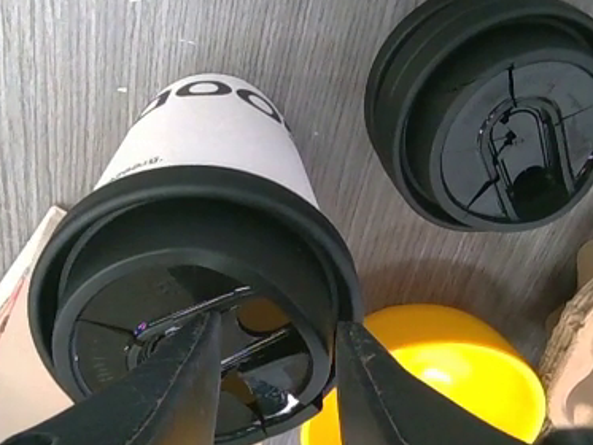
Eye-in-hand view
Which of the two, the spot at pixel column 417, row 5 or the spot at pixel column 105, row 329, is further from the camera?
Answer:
The spot at pixel column 417, row 5
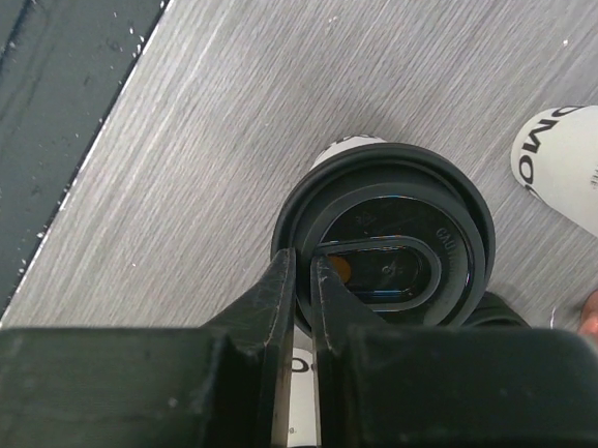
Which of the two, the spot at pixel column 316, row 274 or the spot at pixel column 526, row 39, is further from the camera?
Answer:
The spot at pixel column 526, row 39
